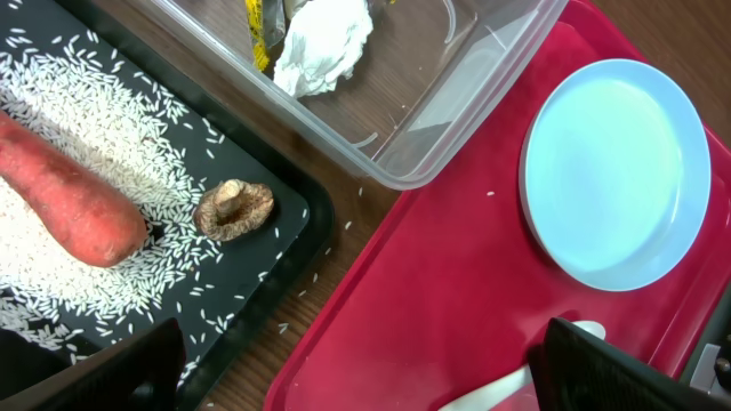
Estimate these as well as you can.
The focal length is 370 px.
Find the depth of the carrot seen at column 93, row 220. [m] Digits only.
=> 0.19
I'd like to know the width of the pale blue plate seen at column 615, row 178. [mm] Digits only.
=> 177
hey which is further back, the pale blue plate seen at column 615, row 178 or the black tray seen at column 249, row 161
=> pale blue plate
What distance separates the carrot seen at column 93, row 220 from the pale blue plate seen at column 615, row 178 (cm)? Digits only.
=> 38
